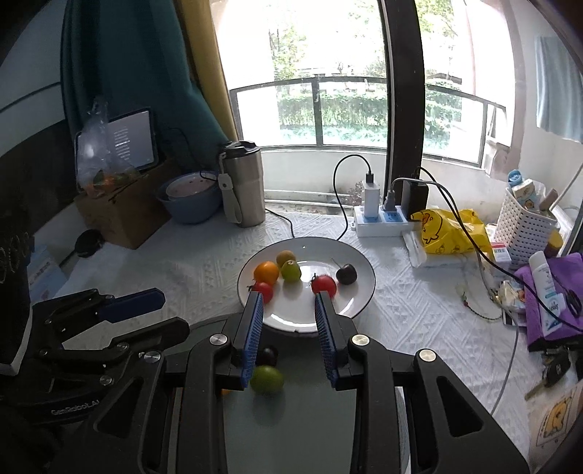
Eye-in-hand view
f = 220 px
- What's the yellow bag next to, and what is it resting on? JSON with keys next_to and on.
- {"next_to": "white woven basket", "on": "table"}
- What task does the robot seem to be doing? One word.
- sorting
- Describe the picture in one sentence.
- A black robot gripper reaches over a table by a window, with small round fruit-like items on a white plate and a darker grey surface, and a kettle, cables and a yellow bag behind.
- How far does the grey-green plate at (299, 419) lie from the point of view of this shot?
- approximately 16 cm
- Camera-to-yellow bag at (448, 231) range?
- approximately 27 cm
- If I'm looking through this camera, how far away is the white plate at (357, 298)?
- approximately 27 cm
